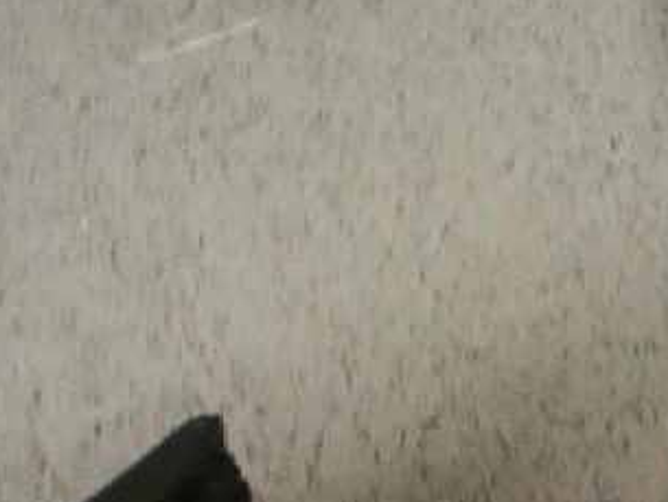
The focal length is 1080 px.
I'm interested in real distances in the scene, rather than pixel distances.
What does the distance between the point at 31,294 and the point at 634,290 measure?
6.84 inches

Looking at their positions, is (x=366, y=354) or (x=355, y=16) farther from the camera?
(x=355, y=16)

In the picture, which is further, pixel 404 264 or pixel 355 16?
pixel 355 16

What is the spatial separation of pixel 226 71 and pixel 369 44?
45 mm

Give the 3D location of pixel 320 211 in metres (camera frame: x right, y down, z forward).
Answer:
(-0.004, -0.012, 0.326)

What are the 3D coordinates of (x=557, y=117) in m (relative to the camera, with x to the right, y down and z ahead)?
(0.069, -0.041, 0.328)

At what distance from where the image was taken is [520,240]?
1.034 feet

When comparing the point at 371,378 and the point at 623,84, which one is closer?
the point at 371,378

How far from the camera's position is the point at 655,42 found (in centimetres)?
33.4

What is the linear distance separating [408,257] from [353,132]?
0.146 ft

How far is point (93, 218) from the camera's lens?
0.333 meters

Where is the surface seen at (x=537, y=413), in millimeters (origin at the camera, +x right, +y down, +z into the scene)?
(56, 45, 296)

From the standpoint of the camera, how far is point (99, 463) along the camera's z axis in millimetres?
306

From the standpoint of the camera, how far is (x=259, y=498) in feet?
0.974

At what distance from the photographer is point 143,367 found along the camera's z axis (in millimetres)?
315

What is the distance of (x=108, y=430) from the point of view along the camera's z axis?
1.013 ft

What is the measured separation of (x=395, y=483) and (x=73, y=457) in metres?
0.088

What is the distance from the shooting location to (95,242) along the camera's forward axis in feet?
1.084

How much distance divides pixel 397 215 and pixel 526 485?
8.8 cm

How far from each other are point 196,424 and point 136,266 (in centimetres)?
22.0

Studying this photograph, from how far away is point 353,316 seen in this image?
31.3 centimetres
